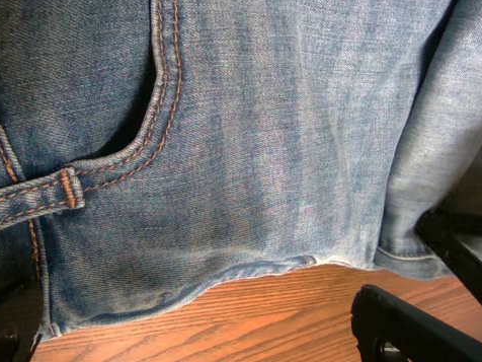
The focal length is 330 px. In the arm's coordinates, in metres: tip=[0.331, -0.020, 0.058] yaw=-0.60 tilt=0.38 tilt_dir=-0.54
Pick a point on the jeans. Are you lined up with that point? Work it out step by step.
Jeans: pixel (229, 149)
Spot straight below the gripper: (159, 226)
Gap right in the image ≈ 0.031 m
Gap up in the image ≈ 0.027 m
Image right, in the arm's axes = (cos(yaw), sin(yaw)) = (cos(-0.60), sin(-0.60)) = (0.825, -0.565)
Image up, in the arm's axes = (-sin(yaw), cos(yaw)) = (0.565, 0.825)
Move = gap right × image right + gap up × image up = 0.031 × (0.825, -0.565) + 0.027 × (0.565, 0.825) = (0.041, 0.005) m
Goal = tip + move = (0.331, -0.020) + (0.041, 0.005) = (0.372, -0.015) m
Distance to move = √(0.041² + 0.005²) = 0.041 m
Lined up (within 0.02 m)? 0.041 ≥ 0.02, so no
